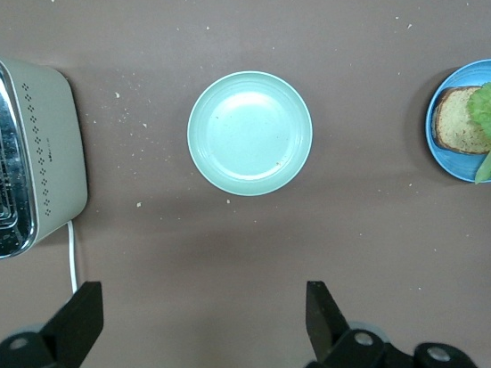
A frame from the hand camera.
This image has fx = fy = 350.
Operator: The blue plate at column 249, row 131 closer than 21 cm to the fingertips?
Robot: No.
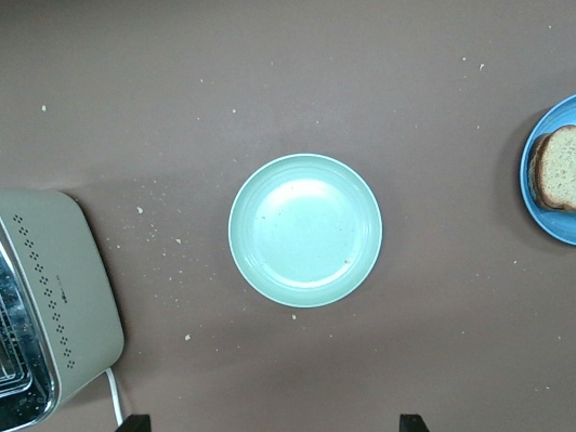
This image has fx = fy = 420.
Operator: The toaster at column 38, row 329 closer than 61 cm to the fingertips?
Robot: Yes.
